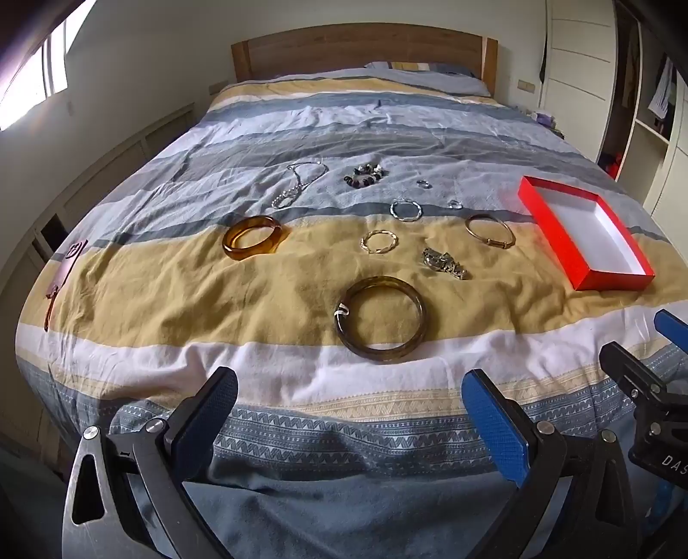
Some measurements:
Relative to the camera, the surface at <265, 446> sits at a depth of 14.5 centimeters.
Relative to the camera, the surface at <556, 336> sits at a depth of 20.4 centimeters.
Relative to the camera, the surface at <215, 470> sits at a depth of 13.5 centimeters.
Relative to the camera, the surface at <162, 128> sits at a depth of 121.5 centimeters.
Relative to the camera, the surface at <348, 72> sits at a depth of 115.6 centimeters.
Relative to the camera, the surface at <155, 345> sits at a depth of 20.8 centimeters.
